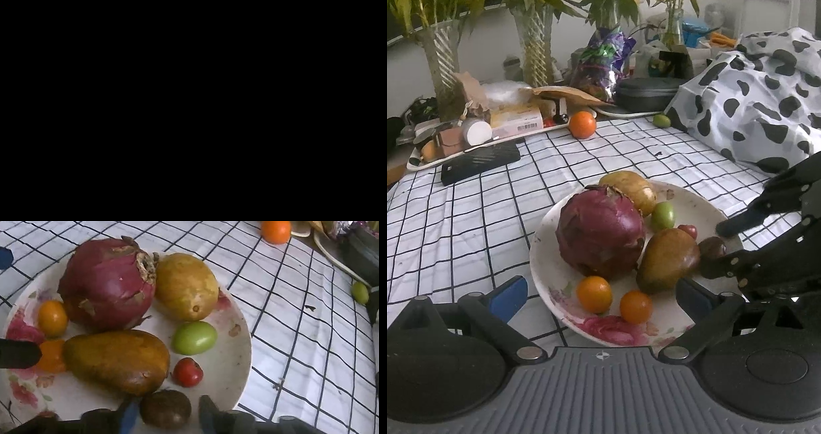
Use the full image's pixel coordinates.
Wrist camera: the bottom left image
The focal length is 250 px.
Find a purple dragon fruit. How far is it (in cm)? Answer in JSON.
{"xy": [108, 285], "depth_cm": 16.2}
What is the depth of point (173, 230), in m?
0.331
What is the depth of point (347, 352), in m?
0.248
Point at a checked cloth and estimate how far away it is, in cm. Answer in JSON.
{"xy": [287, 295], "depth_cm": 28.5}
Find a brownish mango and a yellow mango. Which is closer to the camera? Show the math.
Brownish mango: pixel (117, 362), depth ≈ 15.7 cm
Yellow mango: pixel (185, 287), depth ≈ 19.0 cm
Depths: 15.7 < 19.0
Answer: brownish mango
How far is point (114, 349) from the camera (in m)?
0.160
